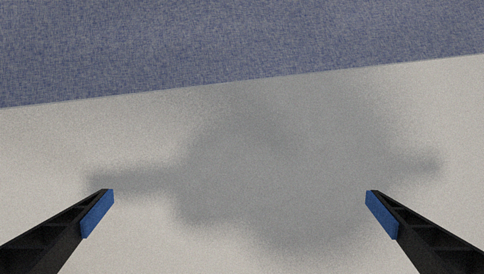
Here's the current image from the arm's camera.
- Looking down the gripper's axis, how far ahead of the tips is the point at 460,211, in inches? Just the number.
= 1.1
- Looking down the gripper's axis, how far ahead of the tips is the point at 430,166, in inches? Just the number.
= 1.5
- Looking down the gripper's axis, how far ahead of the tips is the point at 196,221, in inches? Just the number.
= 0.3
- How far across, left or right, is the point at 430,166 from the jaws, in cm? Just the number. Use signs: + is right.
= +9.8
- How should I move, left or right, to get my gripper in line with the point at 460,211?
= right
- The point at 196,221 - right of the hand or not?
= no
